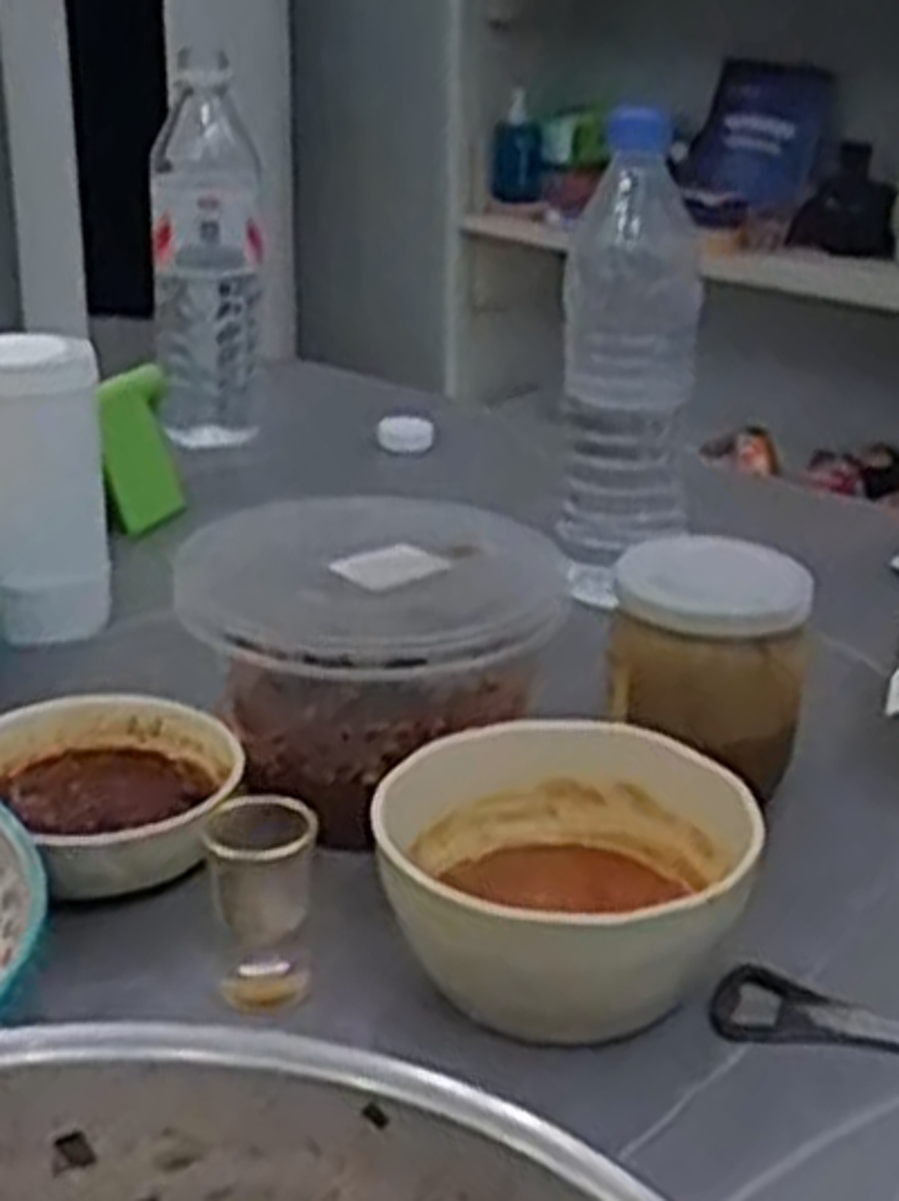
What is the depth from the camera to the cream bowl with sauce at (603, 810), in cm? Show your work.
Opposite edges: (373, 842), (765, 842)
Actual span across the view ~ 12.5 cm
Span in pixels = 765 - 373 = 392 px
Focal length ~ 1670 px
Distance = focal length * actual span / span in pixels = 1670 * 12.5 / 392 = 53.3 cm
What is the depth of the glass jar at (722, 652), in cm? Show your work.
Opposite edges: (759, 543), (759, 803)
Actual span across the view ~ 9.9 cm
Span in pixels = 803 - 543 = 260 px
Distance = focal length * actual span / span in pixels = 1670 * 9.9 / 260 = 63.6 cm
